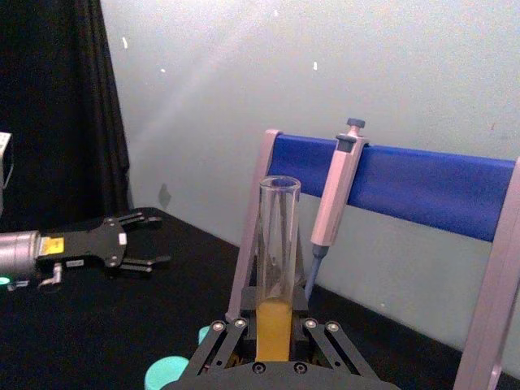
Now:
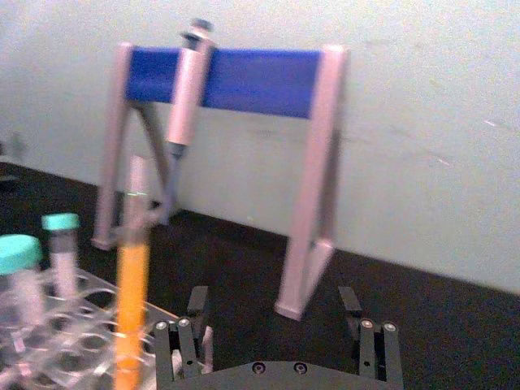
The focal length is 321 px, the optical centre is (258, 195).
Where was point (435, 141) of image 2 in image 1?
out of view
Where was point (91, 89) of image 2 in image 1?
[230, 156]
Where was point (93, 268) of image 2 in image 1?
hidden
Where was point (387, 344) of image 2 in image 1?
on the gripper
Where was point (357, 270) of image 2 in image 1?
out of view
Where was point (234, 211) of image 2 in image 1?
[366, 296]
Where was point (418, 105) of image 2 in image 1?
out of view
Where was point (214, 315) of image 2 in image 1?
out of view
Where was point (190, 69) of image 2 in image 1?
[342, 171]
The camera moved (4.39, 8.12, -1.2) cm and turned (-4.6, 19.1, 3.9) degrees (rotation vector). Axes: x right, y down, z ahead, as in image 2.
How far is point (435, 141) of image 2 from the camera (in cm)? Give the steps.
In image 1: out of view, so can't triangulate
Estimated depth ≈ 38.8 cm
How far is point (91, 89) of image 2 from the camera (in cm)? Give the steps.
In image 1: (230, 156)
Lens distortion: small
Corrected for the turn = (230, 156) rotated by (4.6, -19.1, -3.9) degrees = (109, 131)
Shift in y = 131 − 89 = 42 px
Pixels from centre = 131 − 195 = -64 px
Depth = (focal length × move down − pixels from centre × move ahead) ÷ shift = (321 × 8.12 − (-64) × (-1.2)) ÷ 42 = (2606.52 − 76.8) ÷ 42 = 2529.72 ÷ 42 = 60.2 cm
